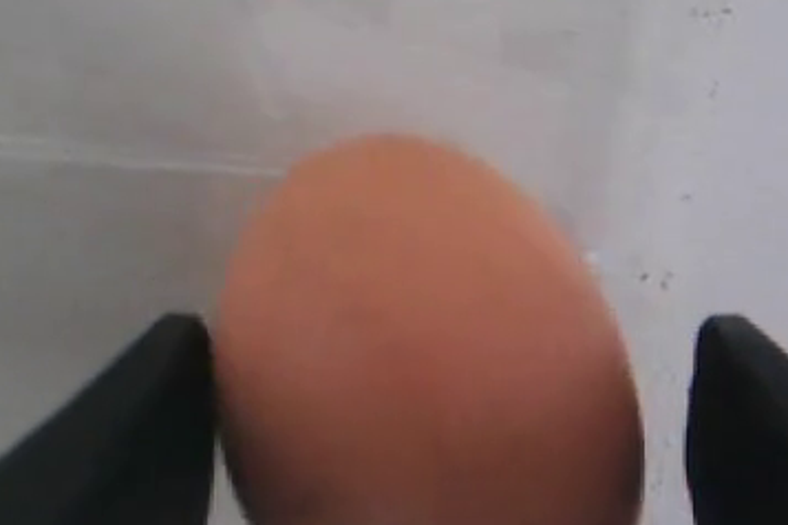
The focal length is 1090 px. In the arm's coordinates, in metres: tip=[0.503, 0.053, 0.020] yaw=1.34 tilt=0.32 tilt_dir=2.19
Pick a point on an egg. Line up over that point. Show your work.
Egg: pixel (431, 404)
Spot straight below the gripper: (464, 390)
Gap right in the image ≈ -0.008 m
Gap up in the image ≈ 0.008 m
Image right, in the arm's axes = (cos(yaw), sin(yaw)) = (cos(1.34), sin(1.34)) = (0.229, 0.973)
Image up, in the arm's axes = (-sin(yaw), cos(yaw)) = (-0.973, 0.229)
Move = gap right · image right + gap up · image up = -0.008 · (0.229, 0.973) + 0.008 · (-0.973, 0.229) = (-0.010, -0.006) m
New position = tip + move = (0.503, 0.053) + (-0.010, -0.006) = (0.493, 0.047) m
Length of the move = √((-0.010)² + (-0.006)²) = 0.012 m
Already lined up (within 0.02 m)? 0.012 < 0.02, so yes
